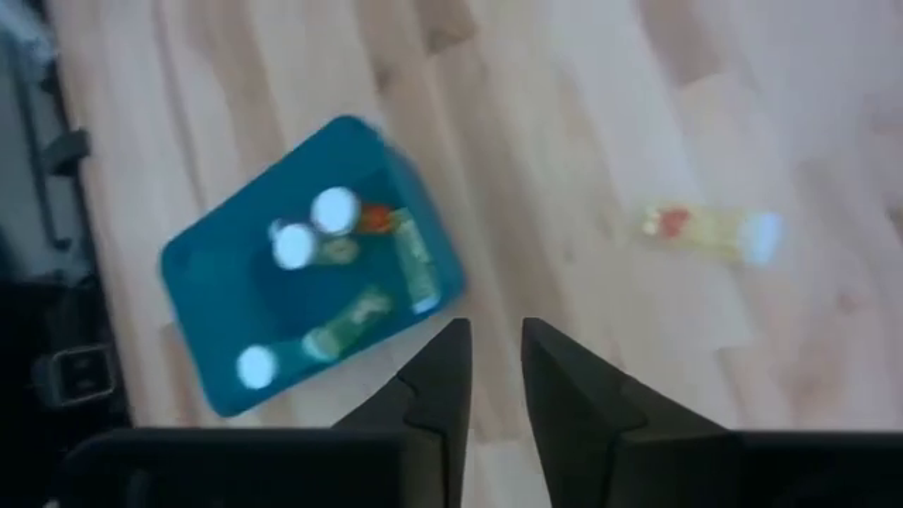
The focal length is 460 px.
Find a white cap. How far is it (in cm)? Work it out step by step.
Location: (336, 205)
Edges: (312, 211), (359, 211)
Apparent size = 359 - 312 = 47 px
Actual size: about 2.7 cm
Distance = focal length * actual size / apparent size = 460 * 2.7 / 47 = 26.4 cm
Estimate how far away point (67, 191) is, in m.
0.44
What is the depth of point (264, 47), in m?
0.37
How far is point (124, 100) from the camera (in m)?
0.42
